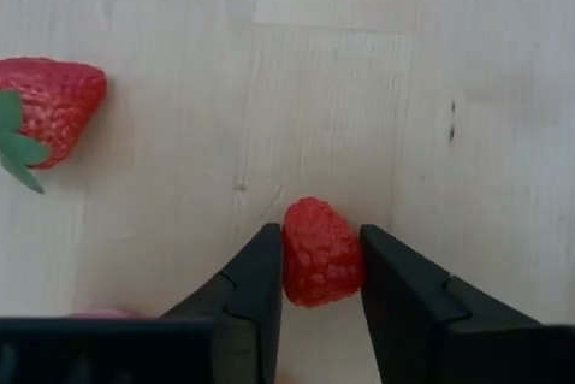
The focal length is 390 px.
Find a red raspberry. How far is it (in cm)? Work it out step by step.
Position in the image: (321, 250)
Edges: (321, 200), (324, 304)
Size in the image = √((324 - 321)² + (304 - 200)²) = 104 px
Real size ≈ 2.8 cm
Depth = focal length × real size / size in the image = 390 × 2.8 / 104 = 10.5 cm
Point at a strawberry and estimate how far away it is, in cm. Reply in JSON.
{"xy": [31, 106], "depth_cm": 10.1}
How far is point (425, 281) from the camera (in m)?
0.071
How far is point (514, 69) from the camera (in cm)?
11.7
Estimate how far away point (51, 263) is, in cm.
12.8
